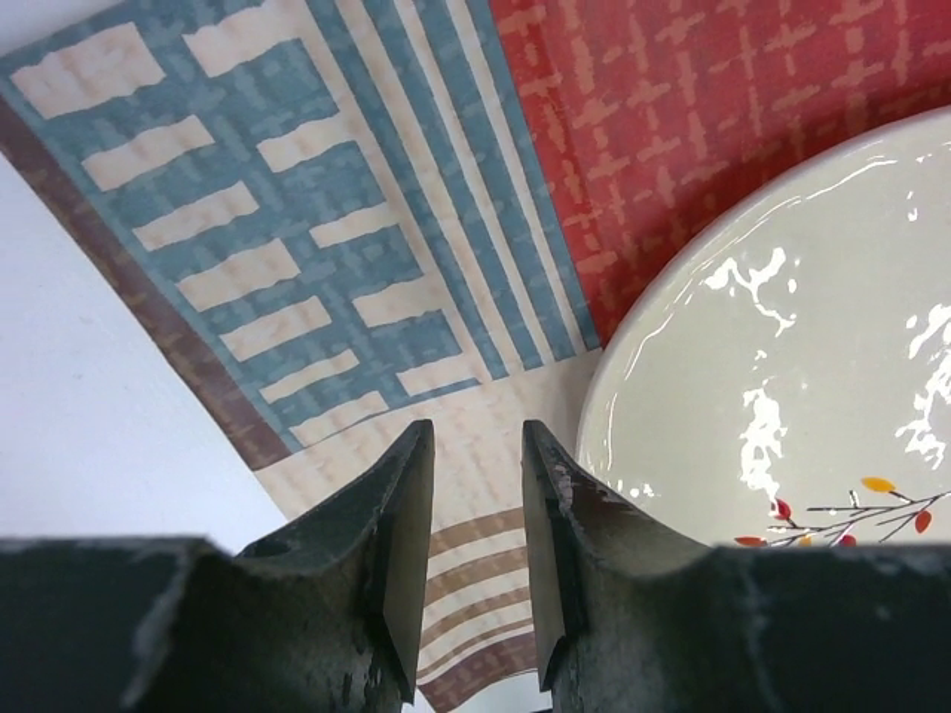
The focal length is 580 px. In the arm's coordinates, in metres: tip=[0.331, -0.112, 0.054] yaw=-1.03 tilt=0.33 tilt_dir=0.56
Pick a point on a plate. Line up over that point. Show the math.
Plate: pixel (767, 401)
Spot straight below the gripper: (476, 351)
Gap right in the image: about 0.093 m
Gap up in the image: about -0.015 m
Image right, in the arm's axes = (cos(yaw), sin(yaw)) = (cos(-1.03), sin(-1.03)) = (0.515, -0.857)
Image up, in the arm's axes = (-sin(yaw), cos(yaw)) = (0.857, 0.515)
Move = gap right * image right + gap up * image up = 0.093 * (0.515, -0.857) + (-0.015) * (0.857, 0.515) = (0.035, -0.087) m
New position = tip + move = (0.331, -0.112) + (0.035, -0.087) = (0.366, -0.199) m
Distance to move = sqrt(0.035^2 + (-0.087)^2) = 0.094 m
Lined up before the move (within 0.02 m)? 0.094 >= 0.02, so no
